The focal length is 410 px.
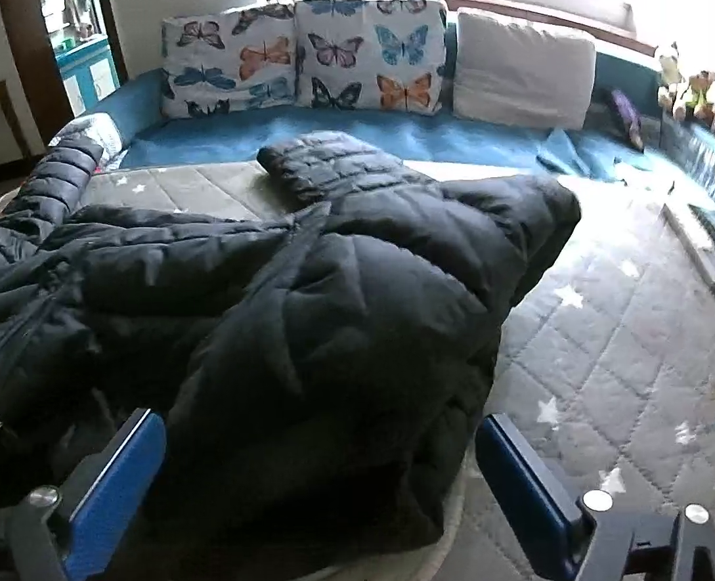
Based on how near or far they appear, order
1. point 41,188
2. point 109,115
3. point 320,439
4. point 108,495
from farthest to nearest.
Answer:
point 109,115, point 41,188, point 320,439, point 108,495

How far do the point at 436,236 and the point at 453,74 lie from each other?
5.922ft

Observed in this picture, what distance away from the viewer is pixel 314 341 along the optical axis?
112 millimetres

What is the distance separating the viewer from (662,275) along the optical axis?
0.33 meters

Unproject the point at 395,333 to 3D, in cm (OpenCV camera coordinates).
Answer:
(1.1, 1.2, 11.2)

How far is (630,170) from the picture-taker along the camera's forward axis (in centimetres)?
130.8

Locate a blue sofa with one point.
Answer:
(382, 137)

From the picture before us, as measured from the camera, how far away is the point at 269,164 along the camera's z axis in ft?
1.36

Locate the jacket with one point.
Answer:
(290,344)

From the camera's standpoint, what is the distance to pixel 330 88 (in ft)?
5.19

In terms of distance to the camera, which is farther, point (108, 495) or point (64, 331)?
point (64, 331)

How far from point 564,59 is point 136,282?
197.9 centimetres

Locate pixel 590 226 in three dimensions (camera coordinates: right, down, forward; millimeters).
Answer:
(258, -70, 384)

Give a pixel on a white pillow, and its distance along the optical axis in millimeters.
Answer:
(520, 75), 1502 millimeters

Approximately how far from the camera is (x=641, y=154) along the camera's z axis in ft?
4.73

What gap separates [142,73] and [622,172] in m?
2.25

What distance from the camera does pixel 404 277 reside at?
0.12 metres

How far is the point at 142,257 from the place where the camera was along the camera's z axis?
0.547ft

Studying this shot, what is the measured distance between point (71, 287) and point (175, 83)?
5.864ft

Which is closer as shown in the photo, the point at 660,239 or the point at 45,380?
the point at 45,380
